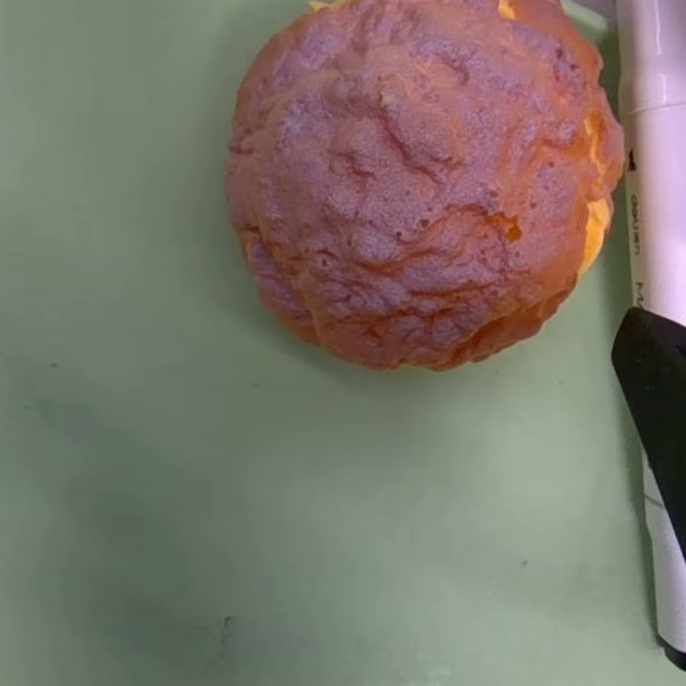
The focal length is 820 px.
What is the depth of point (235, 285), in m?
0.18
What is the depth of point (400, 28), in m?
0.13
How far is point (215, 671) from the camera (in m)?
0.18
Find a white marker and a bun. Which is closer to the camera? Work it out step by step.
White marker: pixel (670, 228), depth ≈ 15.8 cm
Bun: pixel (419, 166), depth ≈ 12.2 cm
Comparison: 12.2 < 15.8
Closer to the camera: bun
